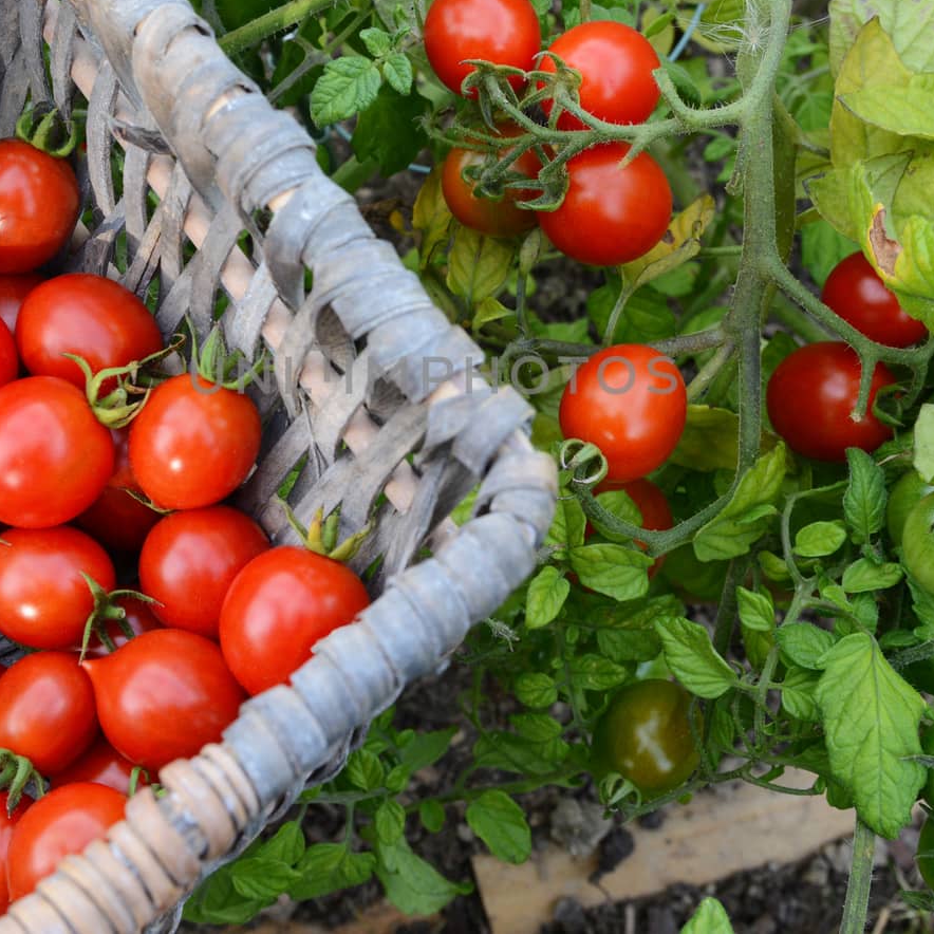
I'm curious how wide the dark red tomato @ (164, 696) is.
31 mm.
